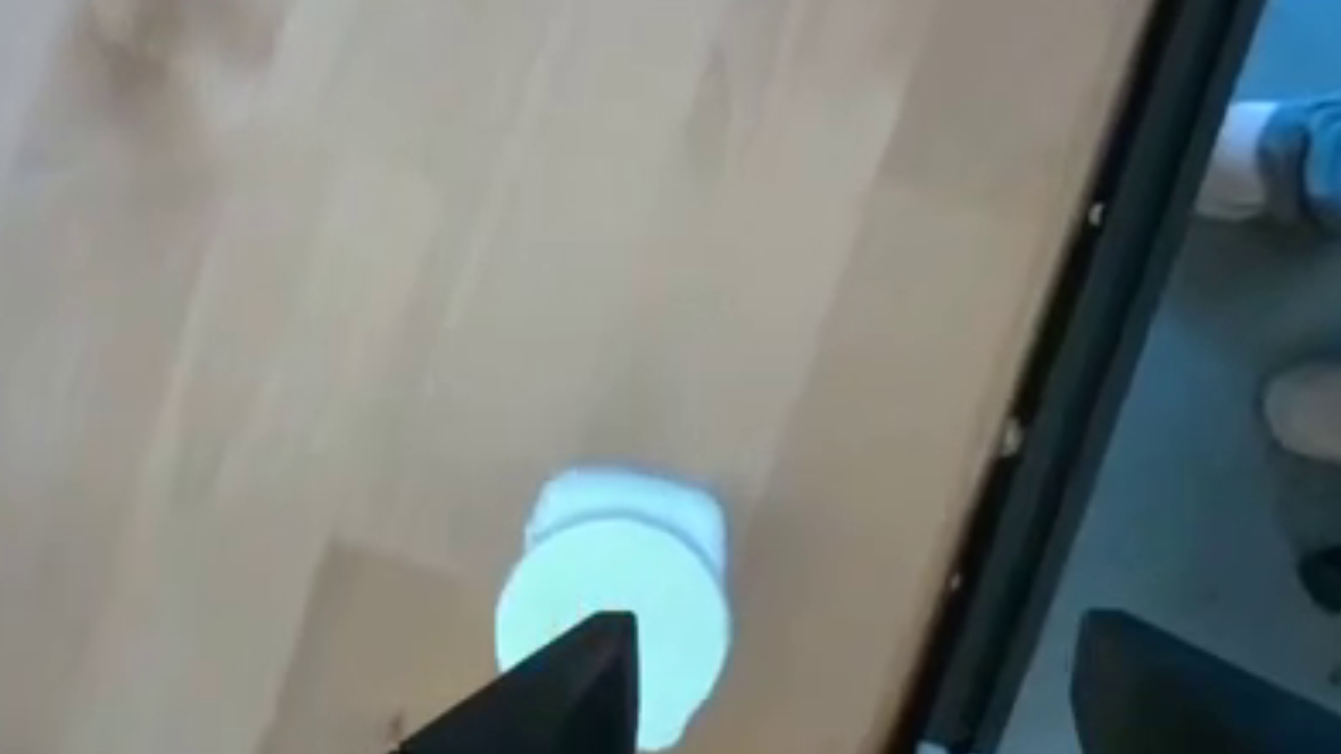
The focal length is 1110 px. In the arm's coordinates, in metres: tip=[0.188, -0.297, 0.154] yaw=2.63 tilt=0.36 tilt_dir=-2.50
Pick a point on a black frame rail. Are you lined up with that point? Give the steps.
Black frame rail: pixel (1049, 537)
Spot straight below the gripper: (742, 581)
Gap right in the image ≈ 0.088 m
Gap up in the image ≈ 0.000 m
Image right, in the arm's axes = (cos(yaw), sin(yaw)) = (cos(2.63), sin(2.63)) = (-0.872, 0.490)
Image up, in the arm's axes = (-sin(yaw), cos(yaw)) = (-0.490, -0.872)
Move = gap right × image right + gap up × image up = 0.088 × (-0.872, 0.490) + 0.000 × (-0.490, -0.872) = (-0.077, 0.043) m
Target = tip + move = (0.188, -0.297) + (-0.077, 0.043) = (0.111, -0.254) m
Length of the move = √((-0.077)² + 0.043²) = 0.088 m
Lined up (within 0.02 m)? 0.088 ≥ 0.02, so no
